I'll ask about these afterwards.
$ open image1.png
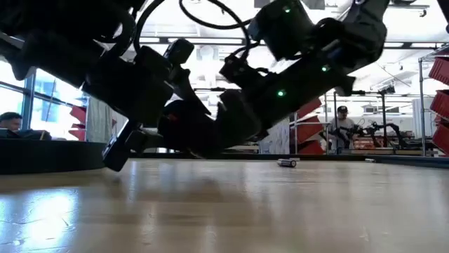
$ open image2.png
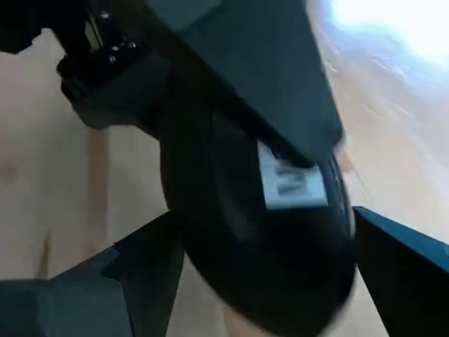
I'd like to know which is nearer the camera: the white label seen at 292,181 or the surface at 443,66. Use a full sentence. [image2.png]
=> Of the two, the white label seen at 292,181 and the surface at 443,66, the one nearest the camera is the white label seen at 292,181.
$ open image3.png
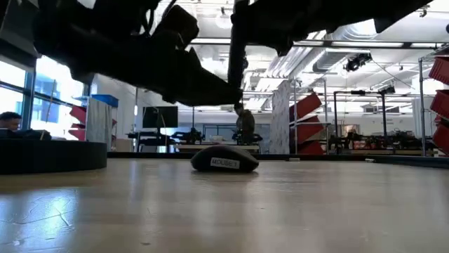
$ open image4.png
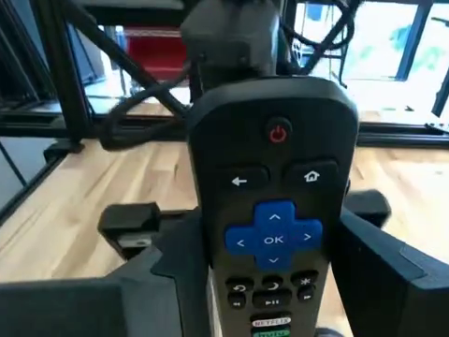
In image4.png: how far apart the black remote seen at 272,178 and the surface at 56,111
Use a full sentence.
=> The surface at 56,111 lies at a distance from the black remote seen at 272,178 of about 65.8 centimetres.
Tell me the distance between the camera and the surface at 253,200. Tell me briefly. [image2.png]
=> The depth of the surface at 253,200 is 6.9 centimetres.
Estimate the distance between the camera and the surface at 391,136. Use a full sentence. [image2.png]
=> The surface at 391,136 has a depth from the camera of 18.8 centimetres.
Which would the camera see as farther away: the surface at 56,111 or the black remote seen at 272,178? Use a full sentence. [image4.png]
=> In terms of distance to the camera, between the surface at 56,111 and the black remote seen at 272,178 the larger belongs to the surface at 56,111.
